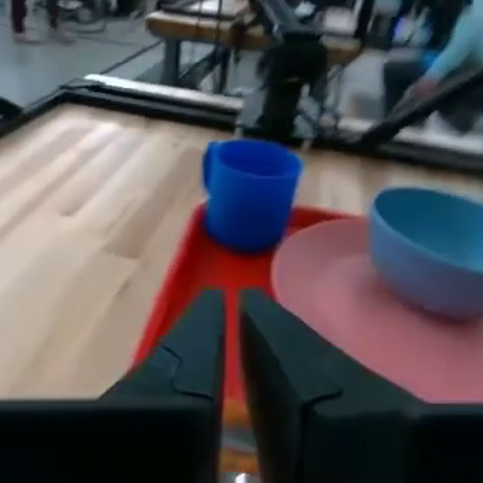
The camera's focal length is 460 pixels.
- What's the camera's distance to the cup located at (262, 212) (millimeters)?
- 437 millimeters.
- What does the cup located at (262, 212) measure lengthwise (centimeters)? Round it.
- My estimate is 12 centimeters.
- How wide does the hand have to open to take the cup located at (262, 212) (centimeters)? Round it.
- Approximately 8 centimeters.
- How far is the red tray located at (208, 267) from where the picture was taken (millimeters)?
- Roughly 440 millimeters from the viewpoint.
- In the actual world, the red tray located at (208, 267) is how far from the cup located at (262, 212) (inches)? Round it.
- I get 3 inches.
